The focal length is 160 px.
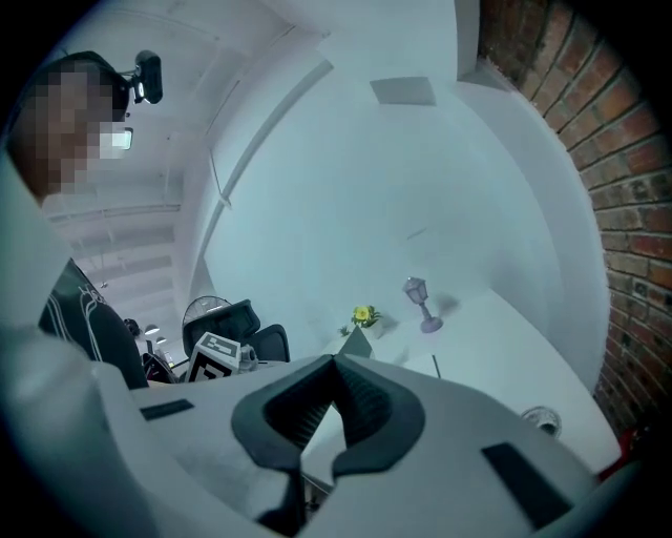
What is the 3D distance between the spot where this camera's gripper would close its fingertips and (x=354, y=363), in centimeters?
2.3

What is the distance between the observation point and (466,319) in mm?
379

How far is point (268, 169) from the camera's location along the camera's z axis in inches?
32.62

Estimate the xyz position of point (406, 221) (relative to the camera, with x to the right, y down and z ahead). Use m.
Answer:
(0.260, -0.185, 0.543)

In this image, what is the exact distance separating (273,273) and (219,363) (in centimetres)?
85.7

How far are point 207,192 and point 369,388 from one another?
192.4 centimetres

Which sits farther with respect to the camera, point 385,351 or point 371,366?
point 385,351

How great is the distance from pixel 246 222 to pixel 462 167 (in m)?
1.244

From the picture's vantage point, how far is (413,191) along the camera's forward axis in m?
0.510

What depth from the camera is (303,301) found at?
2.860ft

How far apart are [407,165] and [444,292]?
0.493 metres

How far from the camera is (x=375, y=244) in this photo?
620mm

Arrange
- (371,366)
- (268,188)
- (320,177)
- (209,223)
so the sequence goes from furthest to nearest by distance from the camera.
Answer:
(209,223) → (268,188) → (320,177) → (371,366)

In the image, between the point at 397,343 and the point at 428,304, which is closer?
the point at 397,343

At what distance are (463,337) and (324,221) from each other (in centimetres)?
67.3

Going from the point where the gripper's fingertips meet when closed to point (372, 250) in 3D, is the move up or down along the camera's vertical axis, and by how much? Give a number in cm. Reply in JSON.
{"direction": "up", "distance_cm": 13.7}

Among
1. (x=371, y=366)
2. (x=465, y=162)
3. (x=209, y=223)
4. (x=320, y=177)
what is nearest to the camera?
(x=371, y=366)

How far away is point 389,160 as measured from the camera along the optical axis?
52.2cm

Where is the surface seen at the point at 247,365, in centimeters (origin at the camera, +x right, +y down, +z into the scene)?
(-13.0, 13.7, 19.3)

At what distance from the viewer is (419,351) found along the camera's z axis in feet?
1.278

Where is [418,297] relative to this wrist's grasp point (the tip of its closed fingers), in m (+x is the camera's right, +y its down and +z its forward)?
(0.255, 0.028, 0.339)

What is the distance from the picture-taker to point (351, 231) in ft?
2.159

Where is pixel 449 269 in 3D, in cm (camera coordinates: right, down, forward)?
(40.7, -0.6, 49.9)

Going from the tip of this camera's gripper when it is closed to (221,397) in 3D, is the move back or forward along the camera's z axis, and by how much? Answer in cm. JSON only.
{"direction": "back", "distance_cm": 5.6}

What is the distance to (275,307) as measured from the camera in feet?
3.348

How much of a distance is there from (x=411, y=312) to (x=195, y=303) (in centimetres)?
152.9

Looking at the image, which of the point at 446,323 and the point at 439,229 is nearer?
the point at 446,323
